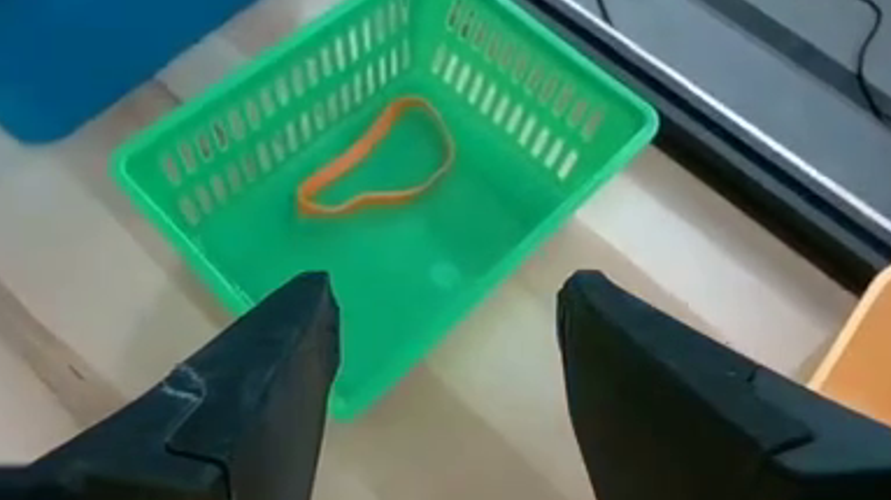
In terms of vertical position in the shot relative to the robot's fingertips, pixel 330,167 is further up.
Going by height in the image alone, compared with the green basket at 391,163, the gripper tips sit lower.
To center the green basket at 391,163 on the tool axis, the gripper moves 9 mm to the left and 47 mm down.
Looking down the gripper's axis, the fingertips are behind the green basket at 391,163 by 193 mm.
